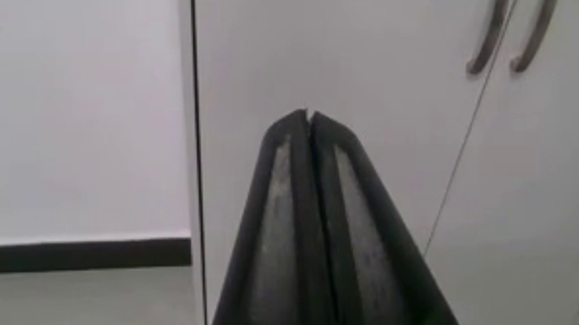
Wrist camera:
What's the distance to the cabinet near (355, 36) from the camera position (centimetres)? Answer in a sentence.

From where the picture was taken, the cabinet near (355, 36) is about 50.5 cm away.

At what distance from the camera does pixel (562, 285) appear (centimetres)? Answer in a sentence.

In this image, the depth of pixel (562, 285) is roughly 82.8 cm.

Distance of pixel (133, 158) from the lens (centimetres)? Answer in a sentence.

The distance between the lens and pixel (133, 158) is 95.8 cm.

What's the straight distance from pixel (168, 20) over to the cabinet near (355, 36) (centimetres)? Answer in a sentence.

The direct distance between pixel (168, 20) and the cabinet near (355, 36) works out to 36.2 cm.

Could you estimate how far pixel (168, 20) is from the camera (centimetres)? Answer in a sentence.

The z-distance from the camera to pixel (168, 20) is 79.4 cm.

